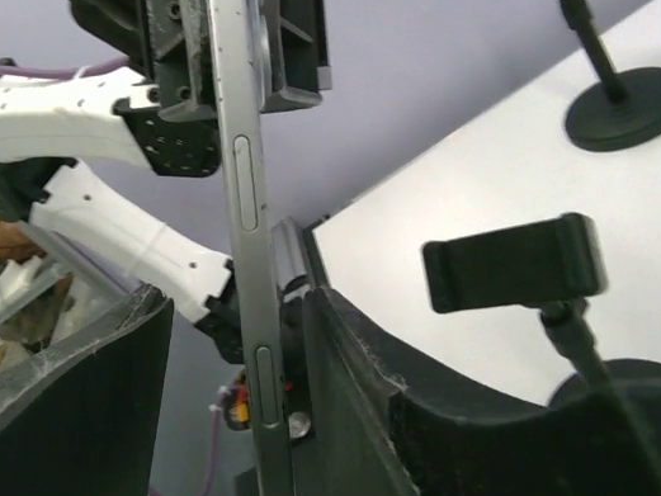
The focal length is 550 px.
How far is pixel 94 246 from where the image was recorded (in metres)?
0.511

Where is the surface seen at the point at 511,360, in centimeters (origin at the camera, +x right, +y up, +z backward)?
(15.1, -9.5, -49.6)

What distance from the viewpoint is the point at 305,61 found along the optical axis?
198mm

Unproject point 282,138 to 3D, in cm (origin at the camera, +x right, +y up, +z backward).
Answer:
(-7.1, 15.7, -78.5)

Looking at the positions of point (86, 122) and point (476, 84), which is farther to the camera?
point (476, 84)

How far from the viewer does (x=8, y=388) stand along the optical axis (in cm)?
7.0

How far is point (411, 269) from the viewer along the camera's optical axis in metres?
0.639

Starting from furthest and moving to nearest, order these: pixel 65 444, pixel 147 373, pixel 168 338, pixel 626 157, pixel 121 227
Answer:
pixel 626 157, pixel 121 227, pixel 168 338, pixel 147 373, pixel 65 444

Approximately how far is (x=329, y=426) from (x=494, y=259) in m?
0.172

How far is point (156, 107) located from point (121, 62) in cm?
7.3

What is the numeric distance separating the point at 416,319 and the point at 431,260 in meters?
0.307

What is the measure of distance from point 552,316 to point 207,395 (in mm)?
489

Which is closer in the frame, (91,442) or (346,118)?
(91,442)

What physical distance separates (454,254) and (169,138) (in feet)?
0.612

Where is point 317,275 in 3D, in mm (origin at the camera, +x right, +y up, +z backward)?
(-19, -36, -730)

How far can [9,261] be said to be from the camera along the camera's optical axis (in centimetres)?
143.1

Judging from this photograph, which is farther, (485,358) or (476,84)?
(476,84)

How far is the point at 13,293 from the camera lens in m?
1.363

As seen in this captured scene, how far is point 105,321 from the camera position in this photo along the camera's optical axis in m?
0.105

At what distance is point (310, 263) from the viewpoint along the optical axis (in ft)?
2.480

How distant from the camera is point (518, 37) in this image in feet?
2.533

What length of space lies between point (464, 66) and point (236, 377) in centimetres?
52.1

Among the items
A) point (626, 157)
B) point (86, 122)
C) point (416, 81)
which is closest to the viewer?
point (86, 122)
